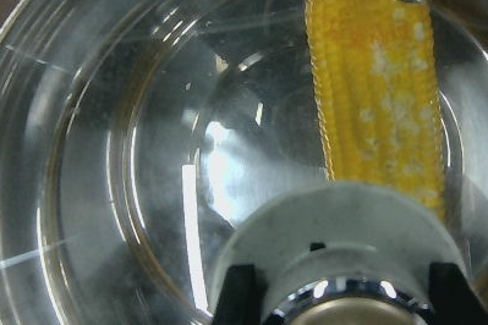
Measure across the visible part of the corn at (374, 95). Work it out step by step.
True size ≈ 4.9 cm
Edge pixels: (317, 101), (437, 89)
Size in the image = √((437 − 317)² + (101 − 89)²) = 121 px
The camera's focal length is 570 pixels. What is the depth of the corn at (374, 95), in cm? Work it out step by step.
Depth = focal length × true size / size in the image = 570 × 4.9 / 121 = 23.1 cm
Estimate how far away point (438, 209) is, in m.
0.237
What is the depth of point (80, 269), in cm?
23.3
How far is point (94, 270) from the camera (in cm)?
24.1
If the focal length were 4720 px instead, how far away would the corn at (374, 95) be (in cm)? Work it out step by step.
Depth = focal length × true size / size in the image = 4720 × 4.9 / 121 = 191.1 cm
